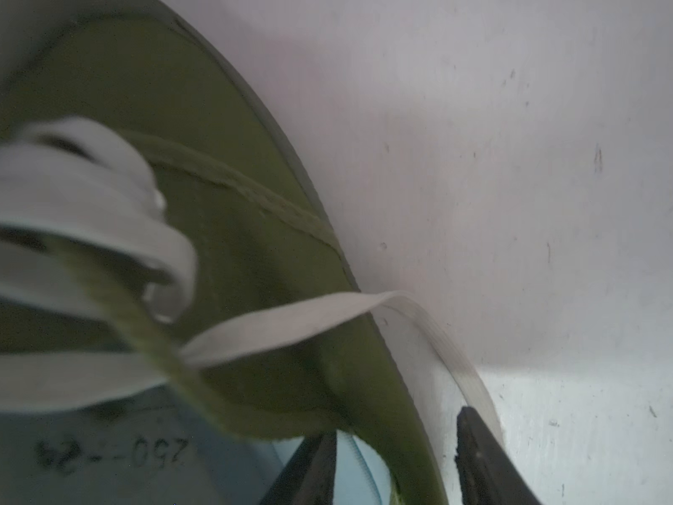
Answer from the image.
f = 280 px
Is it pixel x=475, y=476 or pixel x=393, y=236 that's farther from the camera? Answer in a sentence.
Pixel x=393, y=236 is further.
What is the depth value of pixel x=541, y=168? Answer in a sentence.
It's about 11.3 cm away.
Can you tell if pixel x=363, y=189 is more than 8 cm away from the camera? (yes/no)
Yes
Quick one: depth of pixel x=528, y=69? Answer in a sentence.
I'd estimate 11.2 cm.
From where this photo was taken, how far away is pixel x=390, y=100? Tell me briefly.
Roughly 12.3 cm.
